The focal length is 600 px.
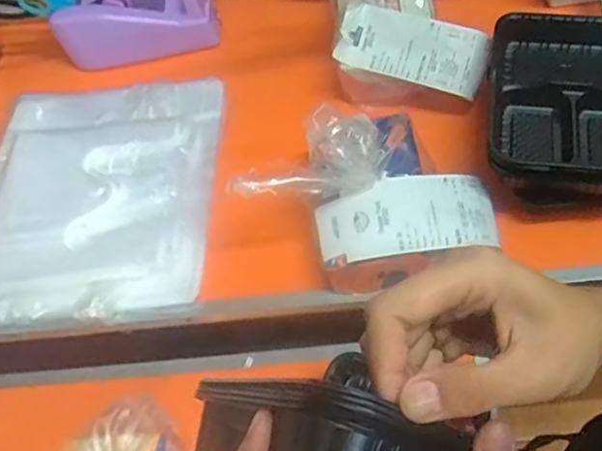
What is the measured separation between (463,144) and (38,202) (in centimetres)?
49.6

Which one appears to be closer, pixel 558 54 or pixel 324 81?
pixel 558 54

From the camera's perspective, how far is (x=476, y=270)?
0.810 feet

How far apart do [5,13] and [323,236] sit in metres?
0.51

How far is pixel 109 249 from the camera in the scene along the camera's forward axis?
690mm

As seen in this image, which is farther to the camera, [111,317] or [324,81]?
[324,81]

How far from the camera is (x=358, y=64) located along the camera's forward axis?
700 millimetres

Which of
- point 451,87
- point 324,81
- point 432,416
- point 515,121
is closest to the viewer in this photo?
point 432,416

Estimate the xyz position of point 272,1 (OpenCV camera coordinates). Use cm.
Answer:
(-3.8, -31.6, 84.5)

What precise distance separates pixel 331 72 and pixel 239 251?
25.7 centimetres

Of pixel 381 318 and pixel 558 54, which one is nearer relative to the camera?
pixel 381 318

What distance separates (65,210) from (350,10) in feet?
1.29

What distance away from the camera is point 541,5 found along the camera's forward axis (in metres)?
0.78

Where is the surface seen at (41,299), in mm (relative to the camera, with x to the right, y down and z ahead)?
(-256, 71, 675)

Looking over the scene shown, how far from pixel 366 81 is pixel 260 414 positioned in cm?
51.4

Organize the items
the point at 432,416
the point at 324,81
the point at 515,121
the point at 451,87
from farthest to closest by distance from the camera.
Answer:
the point at 324,81
the point at 451,87
the point at 515,121
the point at 432,416

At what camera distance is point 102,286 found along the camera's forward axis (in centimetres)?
67.0

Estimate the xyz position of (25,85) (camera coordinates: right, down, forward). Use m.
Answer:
(-0.364, -0.192, 0.878)

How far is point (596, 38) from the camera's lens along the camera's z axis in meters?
0.61

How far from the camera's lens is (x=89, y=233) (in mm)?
704

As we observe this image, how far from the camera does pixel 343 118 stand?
0.58 metres

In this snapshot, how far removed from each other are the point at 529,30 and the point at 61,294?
576 millimetres

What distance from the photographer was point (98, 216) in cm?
71.1
